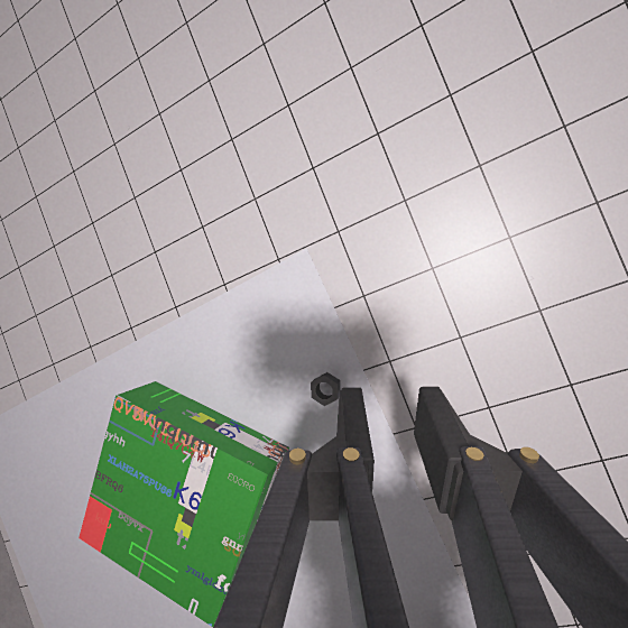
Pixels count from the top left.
Prompt: Depth estimate for the nut at [317, 391], please. In inches, please. Just the number.
Response: 8.4

Prompt: What is the depth value of the box at [178, 495] in inches? Just the number.
Response: 8.2

Prompt: Could you estimate how far point [166, 271] is from the camera in inches? Just the number.
Response: 9.6

Prompt: Estimate how far the box at [178, 495] lies from the nut at [317, 391] in the physical scene. In inches, please. Just the number.
Response: 3.9

Prompt: how far away is point [507, 183] from the camera in this shot
In inches, please. Just the number.
Response: 7.2

